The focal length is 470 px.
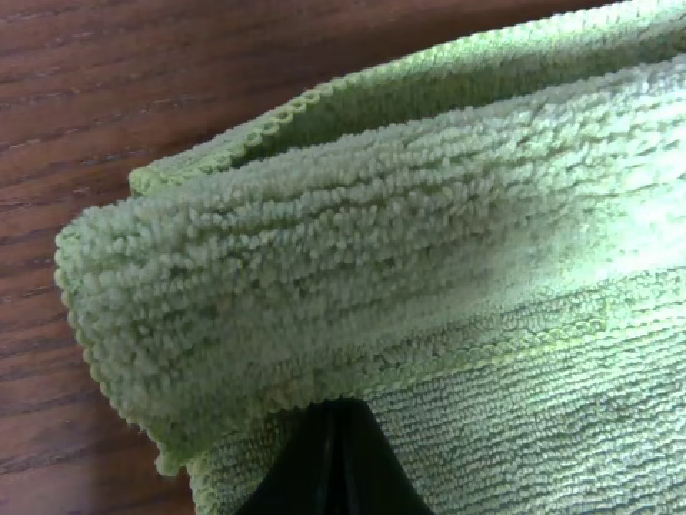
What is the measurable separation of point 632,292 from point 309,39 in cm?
8.3

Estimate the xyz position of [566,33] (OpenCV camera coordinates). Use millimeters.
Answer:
(45, -45, 93)

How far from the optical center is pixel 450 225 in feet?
0.236

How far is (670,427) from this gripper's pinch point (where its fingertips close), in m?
0.070

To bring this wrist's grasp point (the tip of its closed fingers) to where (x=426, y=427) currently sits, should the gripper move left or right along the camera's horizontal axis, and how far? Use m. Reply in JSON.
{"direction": "right", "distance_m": 0.019}

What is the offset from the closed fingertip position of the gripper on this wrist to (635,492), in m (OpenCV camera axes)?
(0.063, 0.014, 0.000)

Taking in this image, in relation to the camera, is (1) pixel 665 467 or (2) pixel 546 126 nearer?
(2) pixel 546 126

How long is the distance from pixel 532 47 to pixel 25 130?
10.2cm

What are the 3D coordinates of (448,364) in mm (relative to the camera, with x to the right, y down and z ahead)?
(20, 20, 89)

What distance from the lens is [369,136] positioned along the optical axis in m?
0.070

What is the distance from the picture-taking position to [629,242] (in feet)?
0.267

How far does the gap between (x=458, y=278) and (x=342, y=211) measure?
23 millimetres

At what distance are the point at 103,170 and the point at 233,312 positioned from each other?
0.046 metres

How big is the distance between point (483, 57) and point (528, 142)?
0.029m

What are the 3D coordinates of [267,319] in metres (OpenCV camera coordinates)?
(-0.012, 0.010, 0.071)

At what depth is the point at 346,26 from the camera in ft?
0.322

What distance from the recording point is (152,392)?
0.230 ft

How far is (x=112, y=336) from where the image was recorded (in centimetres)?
6.6

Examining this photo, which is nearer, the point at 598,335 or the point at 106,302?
the point at 106,302

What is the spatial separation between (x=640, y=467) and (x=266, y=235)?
0.297 ft

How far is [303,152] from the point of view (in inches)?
2.75

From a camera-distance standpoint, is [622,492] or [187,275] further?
[622,492]

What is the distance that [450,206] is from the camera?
0.071 meters

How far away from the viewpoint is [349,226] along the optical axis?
0.069 metres
